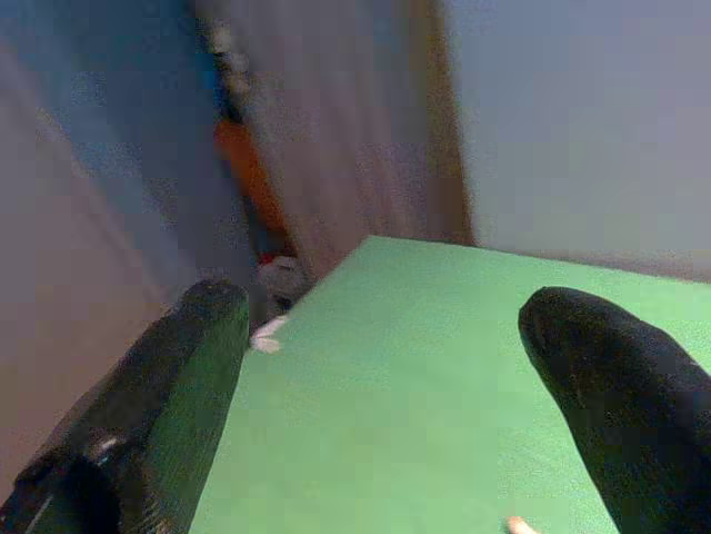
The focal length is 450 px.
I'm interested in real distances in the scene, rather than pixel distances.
Straight-line distance, the point at (556, 289) to the point at (586, 312): 13 millimetres.
Straight-line distance, the point at (400, 437) to the point at (224, 46): 729 millimetres.
Straight-line distance, the point at (582, 455) to the point at (658, 431): 25 millimetres.
The range offset of the point at (224, 46) beyond the point at (658, 431) is 735 millimetres.
The camera's distance to the point at (556, 289) comes out to 95 millimetres.
The depth offset of the point at (566, 254) relative to the point at (586, 312) is 441 millimetres.
